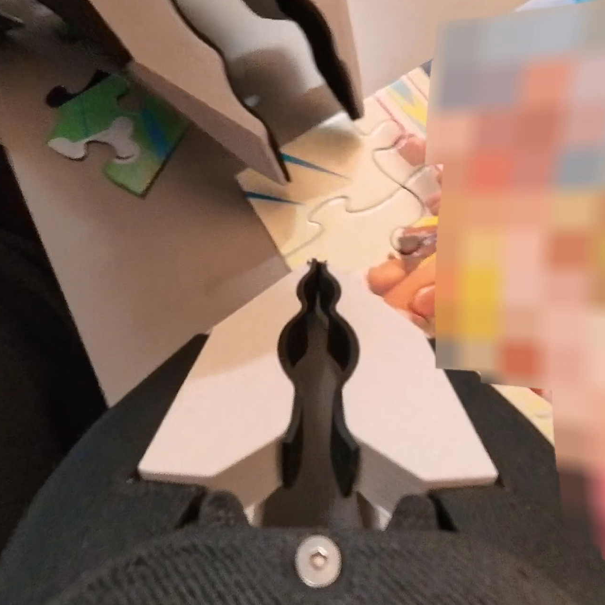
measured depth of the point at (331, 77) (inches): 6
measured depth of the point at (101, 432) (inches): 3
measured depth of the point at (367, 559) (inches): 2
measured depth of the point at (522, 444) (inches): 3
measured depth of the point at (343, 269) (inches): 6
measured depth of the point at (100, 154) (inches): 7
